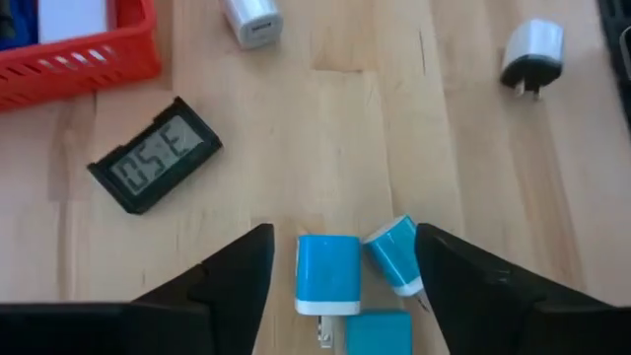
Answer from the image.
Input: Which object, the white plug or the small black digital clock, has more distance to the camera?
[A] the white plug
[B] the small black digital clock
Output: [A] the white plug
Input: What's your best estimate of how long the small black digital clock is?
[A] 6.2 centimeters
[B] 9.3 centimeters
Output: [A] 6.2 centimeters
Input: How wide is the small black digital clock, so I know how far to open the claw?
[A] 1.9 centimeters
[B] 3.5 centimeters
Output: [B] 3.5 centimeters
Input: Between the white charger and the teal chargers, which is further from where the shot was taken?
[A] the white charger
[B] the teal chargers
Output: [A] the white charger
